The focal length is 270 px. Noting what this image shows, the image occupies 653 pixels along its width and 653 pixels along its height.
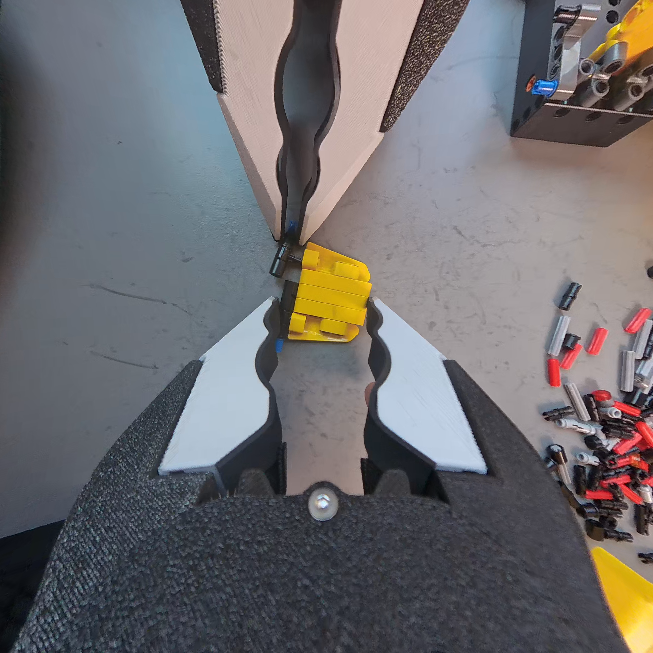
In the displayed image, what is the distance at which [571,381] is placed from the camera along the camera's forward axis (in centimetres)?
16.1

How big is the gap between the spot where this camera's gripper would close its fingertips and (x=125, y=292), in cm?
11.2

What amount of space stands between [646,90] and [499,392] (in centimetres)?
16.0

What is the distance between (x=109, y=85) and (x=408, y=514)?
23.5 cm

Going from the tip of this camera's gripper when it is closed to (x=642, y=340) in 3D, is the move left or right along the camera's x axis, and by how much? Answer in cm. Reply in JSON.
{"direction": "right", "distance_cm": 18.1}

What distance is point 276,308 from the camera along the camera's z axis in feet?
0.437

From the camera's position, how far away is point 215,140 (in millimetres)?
152

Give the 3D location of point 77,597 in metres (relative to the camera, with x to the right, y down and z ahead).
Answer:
(-0.040, 0.043, 0.043)

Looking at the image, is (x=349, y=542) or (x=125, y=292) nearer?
(x=349, y=542)

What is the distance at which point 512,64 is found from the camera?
0.155m

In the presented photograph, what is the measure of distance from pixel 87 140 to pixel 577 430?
32.0 cm

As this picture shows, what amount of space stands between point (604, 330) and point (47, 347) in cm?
31.4

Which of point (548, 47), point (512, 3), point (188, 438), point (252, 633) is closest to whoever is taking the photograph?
point (252, 633)

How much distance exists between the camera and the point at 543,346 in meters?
0.160

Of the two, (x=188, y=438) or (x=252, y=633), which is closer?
(x=252, y=633)

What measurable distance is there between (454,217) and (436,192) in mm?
18

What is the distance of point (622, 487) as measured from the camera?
160 millimetres

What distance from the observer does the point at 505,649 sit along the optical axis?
3.7 centimetres

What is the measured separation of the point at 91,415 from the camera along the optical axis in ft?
0.507

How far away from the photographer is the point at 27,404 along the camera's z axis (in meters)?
0.153

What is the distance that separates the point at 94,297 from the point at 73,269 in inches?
0.74

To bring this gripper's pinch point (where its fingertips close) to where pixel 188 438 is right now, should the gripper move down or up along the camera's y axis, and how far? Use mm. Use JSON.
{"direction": "down", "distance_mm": 42}

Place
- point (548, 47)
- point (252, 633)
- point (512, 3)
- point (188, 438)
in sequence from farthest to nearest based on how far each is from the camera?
point (512, 3)
point (548, 47)
point (188, 438)
point (252, 633)

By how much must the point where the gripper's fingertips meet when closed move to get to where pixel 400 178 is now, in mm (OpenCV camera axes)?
(42, -70, 3)

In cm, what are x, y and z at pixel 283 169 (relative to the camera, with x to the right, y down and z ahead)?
(-2.0, -7.2, 12.5)

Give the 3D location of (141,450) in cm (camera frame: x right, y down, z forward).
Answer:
(-4.3, 2.9, 6.4)
